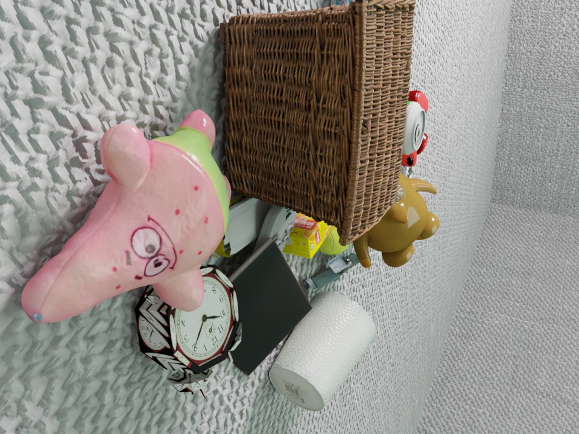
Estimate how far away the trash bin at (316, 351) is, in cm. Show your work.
Opposite edges: (355, 302), (289, 401)
Physical size ≈ 20.1 cm
Apparent size = √((355 - 289)² + (401 - 302)²) = 119 px
Focal length ≈ 550 px
Distance from the camera = focal length · physical size / apparent size = 550 · 20.1 / 119 = 92.9 cm
